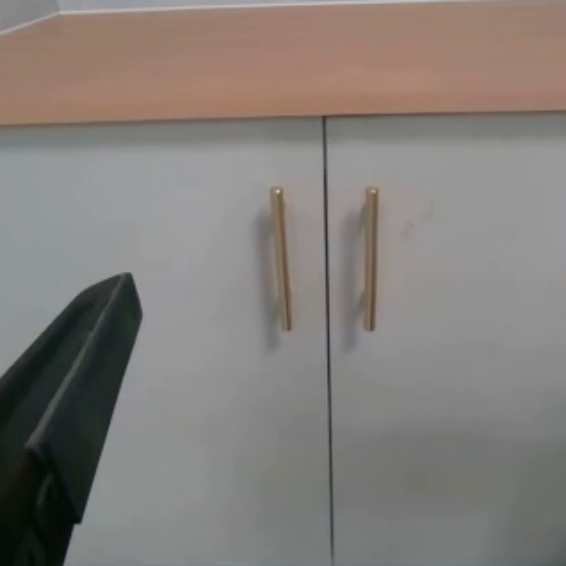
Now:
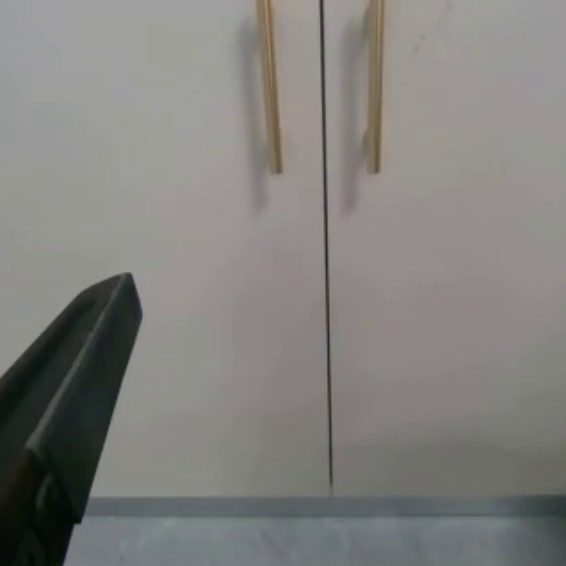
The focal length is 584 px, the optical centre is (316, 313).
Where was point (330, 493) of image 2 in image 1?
[330, 564]
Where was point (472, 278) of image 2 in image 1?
[455, 399]
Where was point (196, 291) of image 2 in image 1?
[215, 408]
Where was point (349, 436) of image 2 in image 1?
[349, 518]
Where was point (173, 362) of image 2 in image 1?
[193, 462]
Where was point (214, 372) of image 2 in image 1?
[229, 470]
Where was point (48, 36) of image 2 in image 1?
[93, 223]
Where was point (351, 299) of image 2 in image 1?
[350, 415]
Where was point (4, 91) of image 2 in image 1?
[53, 262]
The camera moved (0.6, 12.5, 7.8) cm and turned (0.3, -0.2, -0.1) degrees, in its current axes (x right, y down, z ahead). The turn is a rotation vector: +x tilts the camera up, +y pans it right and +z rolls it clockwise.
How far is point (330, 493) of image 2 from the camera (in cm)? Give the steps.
Same point in image 1: (330, 564)
Lens distortion: small
Without the rotation = (330, 564) rotated by (-0.3, 0.2, 0.1) degrees = (332, 568)
Parallax in y = 568 - 493 = 75 px
Pixels from centre = 568 - 313 = 255 px
Depth = (focal length * move down - pixels from centre * move ahead) / parallax = (584 * 12.5 - 255 * 7.8) / 75 = (7300 - 1989) / 75 = 5311 / 75 = 70.8 cm
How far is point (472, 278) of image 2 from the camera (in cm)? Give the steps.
Same point in image 1: (455, 399)
Lens distortion: small
Without the rotation = (455, 399) rotated by (-0.3, 0.2, 0.1) degrees = (457, 402)
Parallax in y = 402 - 278 = 124 px
Pixels from centre = 402 - 313 = 89 px
Depth = (focal length * move down - pixels from centre * move ahead) / parallax = (584 * 12.5 - 89 * 7.8) / 124 = (7300 - 694.2) / 124 = 6605.8 / 124 = 53.3 cm
